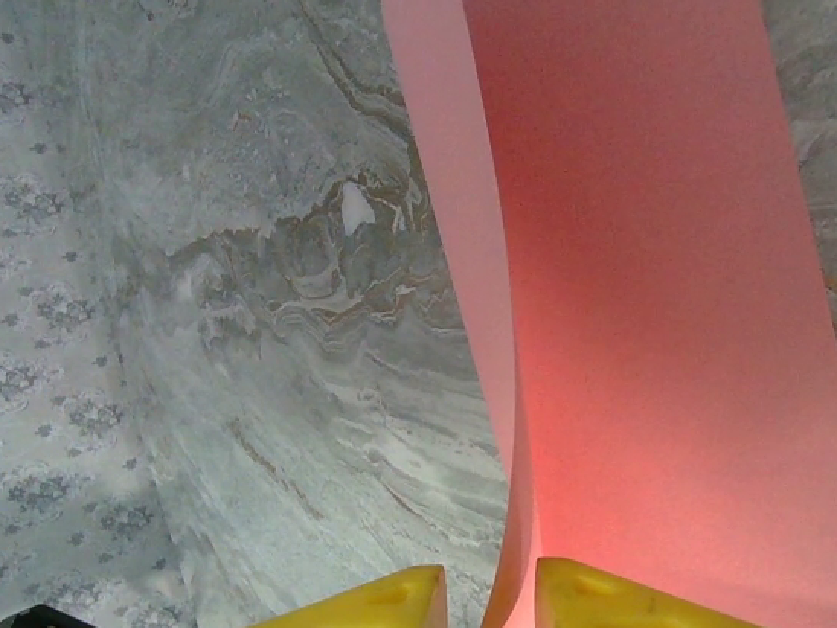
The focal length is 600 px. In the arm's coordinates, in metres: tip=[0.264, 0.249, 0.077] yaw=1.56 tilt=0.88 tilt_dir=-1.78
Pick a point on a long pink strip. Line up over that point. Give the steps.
Long pink strip: at (691, 470)
Where the gripper would land: (703, 469)
Error right in the picture ≈ -0.003 m
Error up in the picture ≈ -0.001 m
Picture right, in the arm's axes = (cos(yaw), sin(yaw)) = (cos(1.56), sin(1.56)) = (0.011, 1.000)
Picture up, in the arm's axes = (-sin(yaw), cos(yaw)) = (-1.000, 0.011)
Move = error right × picture right + error up × picture up = -0.003 × (0.011, 1.000) + (-0.001) × (-1.000, 0.011) = (0.001, -0.003) m
New position = tip + move = (0.264, 0.249) + (0.001, -0.003) = (0.265, 0.246) m
Length of the move = √(0.001² + (-0.003)²) = 0.003 m
Lined up to begin with (within 0.02 m)? 0.003 < 0.02, so yes
